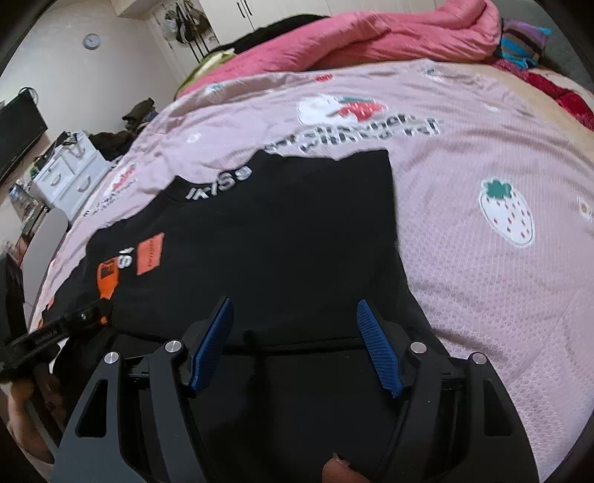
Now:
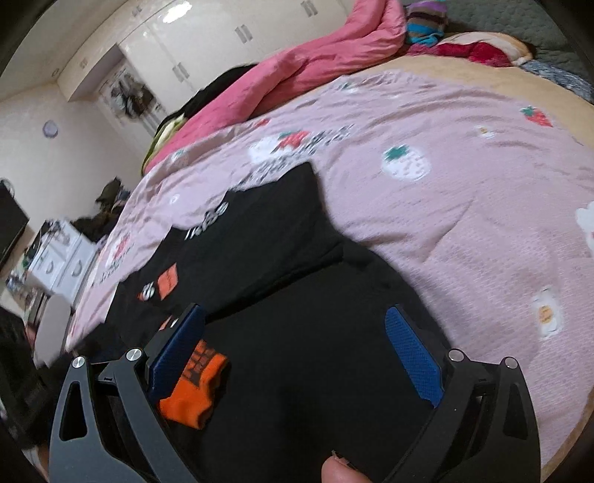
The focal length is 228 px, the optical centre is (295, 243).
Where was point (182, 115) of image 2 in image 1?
[232, 49]
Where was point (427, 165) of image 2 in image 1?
[533, 228]
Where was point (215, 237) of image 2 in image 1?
[224, 214]
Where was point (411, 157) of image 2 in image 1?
[517, 206]
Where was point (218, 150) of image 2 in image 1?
[262, 94]
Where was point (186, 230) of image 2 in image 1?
[191, 186]
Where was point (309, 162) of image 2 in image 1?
[386, 151]
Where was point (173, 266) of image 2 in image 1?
[160, 236]
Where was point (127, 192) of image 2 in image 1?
[155, 115]
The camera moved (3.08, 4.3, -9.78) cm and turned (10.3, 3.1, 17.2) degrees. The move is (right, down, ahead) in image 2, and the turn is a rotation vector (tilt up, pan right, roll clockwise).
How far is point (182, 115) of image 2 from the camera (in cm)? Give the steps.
In image 1: (232, 49)
Lens distortion: too large to triangulate
Estimated depth ≈ 96.9 cm
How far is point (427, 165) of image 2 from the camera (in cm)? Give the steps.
In image 1: (533, 228)
Lens distortion: too large to triangulate
Estimated depth ≈ 22.5 cm
